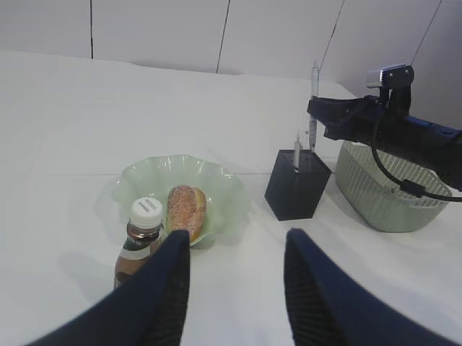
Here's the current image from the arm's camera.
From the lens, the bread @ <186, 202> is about 54 centimeters away.
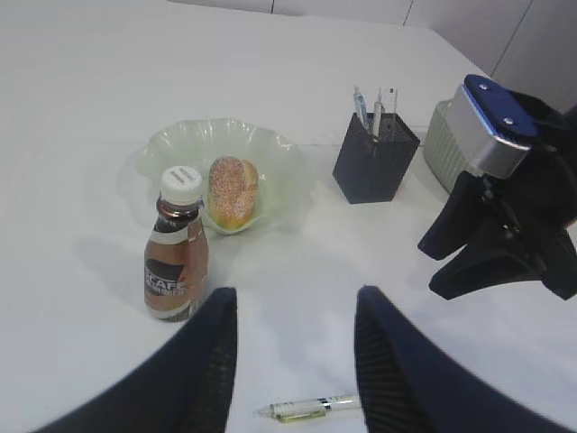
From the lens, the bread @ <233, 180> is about 52 centimeters away.
